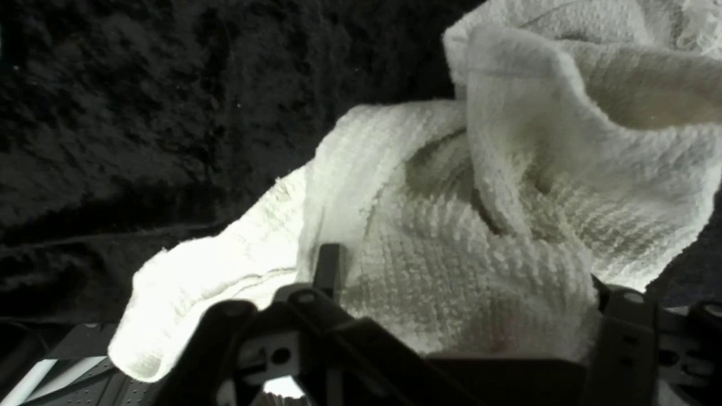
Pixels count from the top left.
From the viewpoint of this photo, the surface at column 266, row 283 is 221 mm away.
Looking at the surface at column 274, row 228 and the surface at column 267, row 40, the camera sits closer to the surface at column 267, row 40.
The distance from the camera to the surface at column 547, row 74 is 123 mm.
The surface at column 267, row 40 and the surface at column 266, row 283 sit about 123 mm from each other.
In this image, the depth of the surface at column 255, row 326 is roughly 109 mm.
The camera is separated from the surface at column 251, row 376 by 111 mm.
